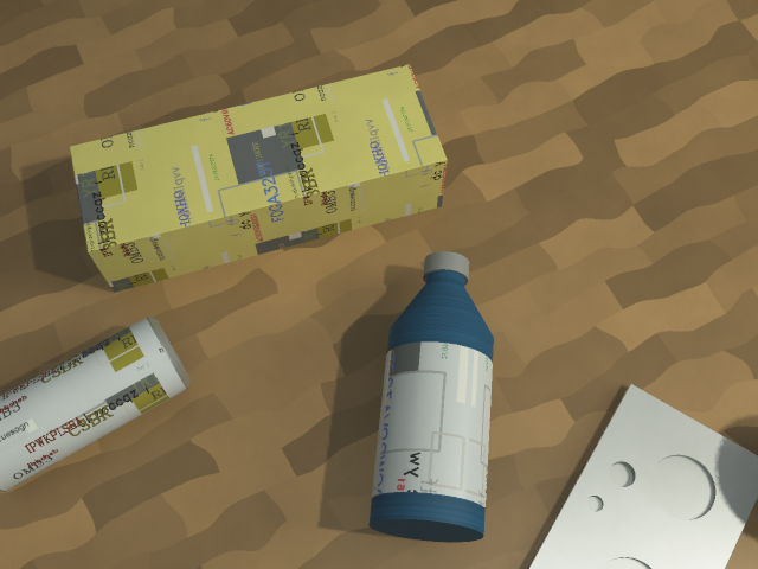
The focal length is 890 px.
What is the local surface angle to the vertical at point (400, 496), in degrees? 60
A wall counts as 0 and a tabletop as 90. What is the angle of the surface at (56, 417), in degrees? 61
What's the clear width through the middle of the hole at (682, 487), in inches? 1.6
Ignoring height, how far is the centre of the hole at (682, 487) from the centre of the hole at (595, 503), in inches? 2.2
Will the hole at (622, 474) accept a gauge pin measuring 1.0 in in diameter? no
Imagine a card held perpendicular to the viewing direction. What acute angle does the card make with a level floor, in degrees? 25
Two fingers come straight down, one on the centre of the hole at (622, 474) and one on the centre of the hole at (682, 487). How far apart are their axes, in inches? 1.5
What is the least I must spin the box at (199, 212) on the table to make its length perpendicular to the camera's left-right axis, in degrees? 74
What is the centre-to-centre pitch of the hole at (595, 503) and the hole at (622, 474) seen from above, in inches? 1.0
